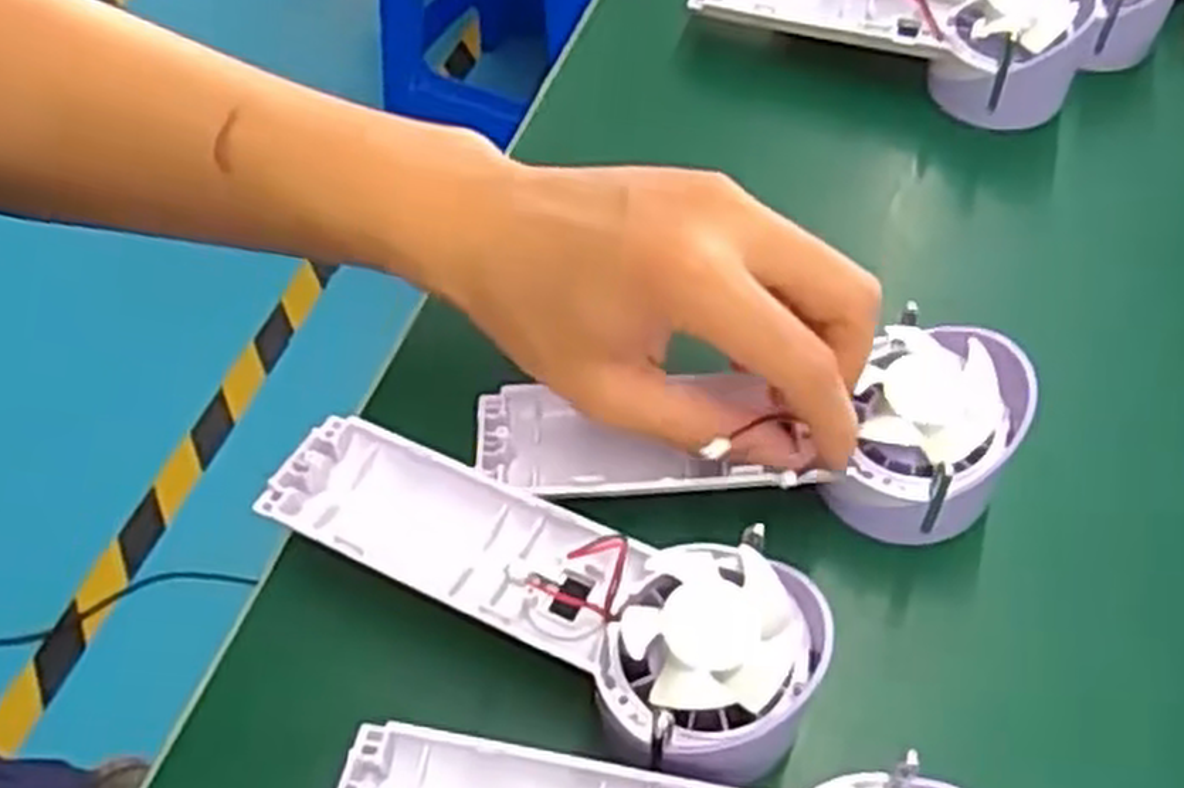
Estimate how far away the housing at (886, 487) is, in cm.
37.0
